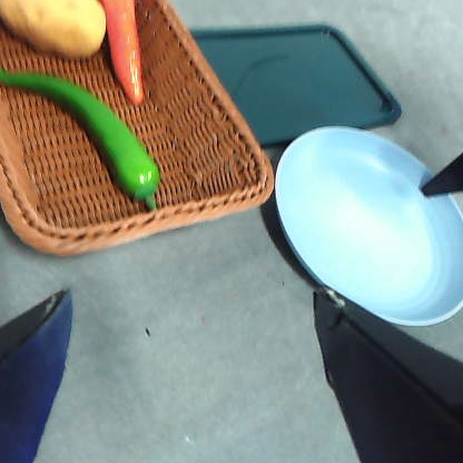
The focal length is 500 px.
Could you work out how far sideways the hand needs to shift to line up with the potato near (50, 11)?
left: 11.5 cm

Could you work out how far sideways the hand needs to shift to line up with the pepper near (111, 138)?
left: 6.3 cm

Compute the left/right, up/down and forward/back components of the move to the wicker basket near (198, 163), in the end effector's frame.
right: 0.3 cm, then down: 4.4 cm, then forward: 28.7 cm

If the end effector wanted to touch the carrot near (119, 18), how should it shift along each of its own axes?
left: 6.5 cm, then up: 6.7 cm, then forward: 35.0 cm

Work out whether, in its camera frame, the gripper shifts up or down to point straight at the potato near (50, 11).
up

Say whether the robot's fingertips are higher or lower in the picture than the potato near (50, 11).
lower

